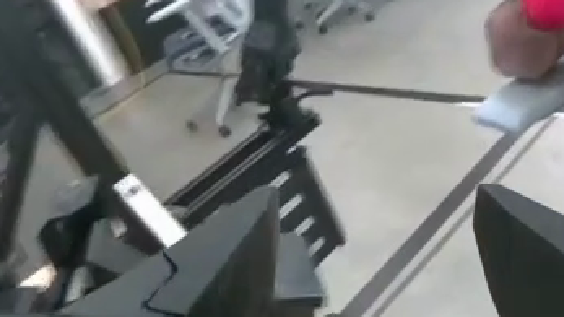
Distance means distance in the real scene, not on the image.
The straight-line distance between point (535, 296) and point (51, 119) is 0.6 metres.
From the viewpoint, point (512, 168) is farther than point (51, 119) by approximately 1.2 metres.
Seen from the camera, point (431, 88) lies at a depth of 2.6 metres.
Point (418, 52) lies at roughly 3.0 metres from the camera.
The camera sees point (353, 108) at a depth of 2.8 metres.
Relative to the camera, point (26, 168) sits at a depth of 0.6 metres.
